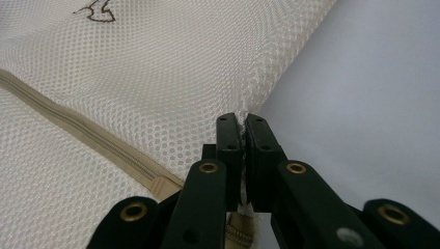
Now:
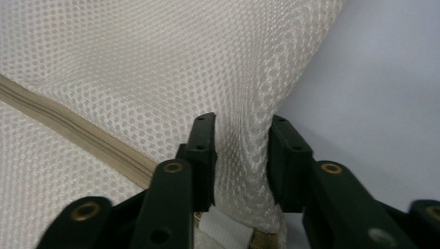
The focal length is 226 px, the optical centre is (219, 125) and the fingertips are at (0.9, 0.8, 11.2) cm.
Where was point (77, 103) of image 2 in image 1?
[95, 112]
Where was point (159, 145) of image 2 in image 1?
[163, 148]
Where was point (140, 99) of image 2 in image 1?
[147, 107]
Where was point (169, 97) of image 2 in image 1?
[171, 106]
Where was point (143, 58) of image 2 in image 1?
[150, 79]
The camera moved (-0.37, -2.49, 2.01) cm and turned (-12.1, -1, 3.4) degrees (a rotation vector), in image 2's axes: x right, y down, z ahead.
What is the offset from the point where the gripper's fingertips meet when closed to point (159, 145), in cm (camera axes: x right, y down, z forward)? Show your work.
Match in image 1: (163, 148)
Lens distortion: small
Corrected for the turn = (163, 148) rotated by (12.1, 1, -3.4) degrees = (167, 103)
Shift in y = 103 − 145 = -42 px
Pixels from centre = 103 − 125 = -22 px
Depth = (focal length × move down − pixels from centre × move ahead) ÷ shift = (226 × (-2.49) − (-22) × 2.01) ÷ (-42) = (-562.74 − (-44.22)) ÷ (-42) = -518.52 ÷ (-42) = 12.3 cm
Right of the camera = (x − centre x) × depth ÷ focal length = (159 − 219) × 12.3 ÷ 226 = -3.3 cm
Down from the camera = (y − centre y) × depth ÷ focal length = (145 − 125) × 12.3 ÷ 226 = 1.1 cm
From the fingertips = (right, down, depth) − fingertips = (-3.3, 1.1, 12.3) − (0.9, 0.8, 11.2) = (-4.2, 0.3, 1.1) cm
Between the fingers? maybe
